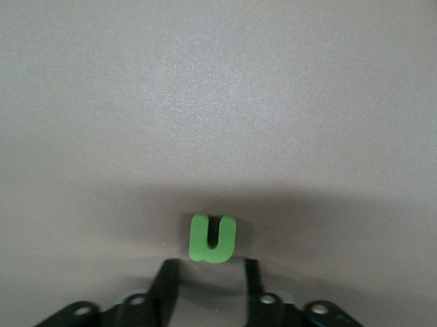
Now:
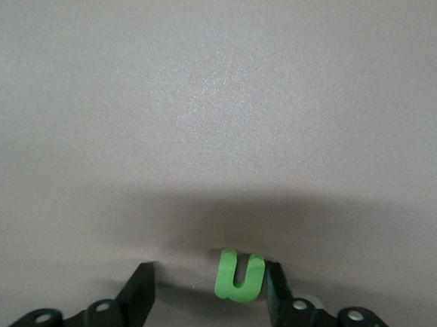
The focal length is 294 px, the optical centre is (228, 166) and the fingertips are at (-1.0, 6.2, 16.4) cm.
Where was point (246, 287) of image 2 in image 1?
[219, 248]
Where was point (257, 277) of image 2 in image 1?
[229, 237]
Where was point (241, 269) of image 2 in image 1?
[213, 231]
